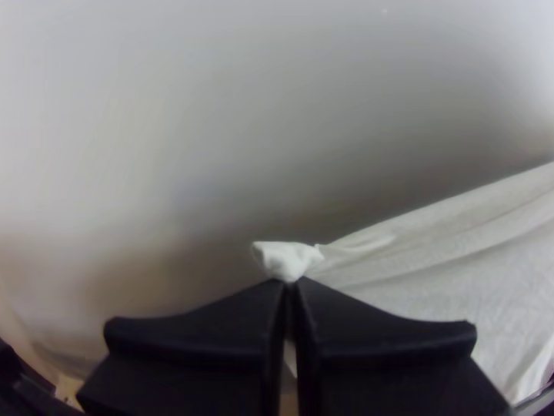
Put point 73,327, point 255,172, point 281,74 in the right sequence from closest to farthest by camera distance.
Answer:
point 281,74, point 255,172, point 73,327

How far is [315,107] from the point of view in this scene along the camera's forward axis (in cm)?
15.8

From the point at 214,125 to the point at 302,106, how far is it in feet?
0.186

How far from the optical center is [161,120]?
0.497 ft

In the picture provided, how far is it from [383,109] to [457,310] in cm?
14.6

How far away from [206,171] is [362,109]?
0.112 meters

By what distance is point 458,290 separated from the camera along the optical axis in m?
0.142

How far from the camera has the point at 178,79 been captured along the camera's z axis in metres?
0.140

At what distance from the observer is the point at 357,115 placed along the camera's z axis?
0.533ft

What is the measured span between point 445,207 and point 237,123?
0.145 m

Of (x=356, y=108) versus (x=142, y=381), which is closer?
(x=142, y=381)

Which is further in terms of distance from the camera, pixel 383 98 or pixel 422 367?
pixel 383 98

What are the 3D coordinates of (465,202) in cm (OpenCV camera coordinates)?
(12.9, -0.5, 15.0)

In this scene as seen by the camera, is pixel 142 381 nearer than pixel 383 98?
Yes

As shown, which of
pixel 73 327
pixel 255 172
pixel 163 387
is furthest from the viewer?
pixel 73 327

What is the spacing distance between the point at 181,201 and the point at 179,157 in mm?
32

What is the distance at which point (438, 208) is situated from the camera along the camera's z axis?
148mm

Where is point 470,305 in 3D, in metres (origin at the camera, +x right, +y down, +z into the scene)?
(0.134, 0.067, 0.139)

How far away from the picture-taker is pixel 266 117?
16.0cm

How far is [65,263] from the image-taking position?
201mm

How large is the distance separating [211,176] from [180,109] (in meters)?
0.050

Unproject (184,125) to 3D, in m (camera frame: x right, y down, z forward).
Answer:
(-0.059, -0.052, 0.156)

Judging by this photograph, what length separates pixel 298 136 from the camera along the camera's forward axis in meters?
0.168
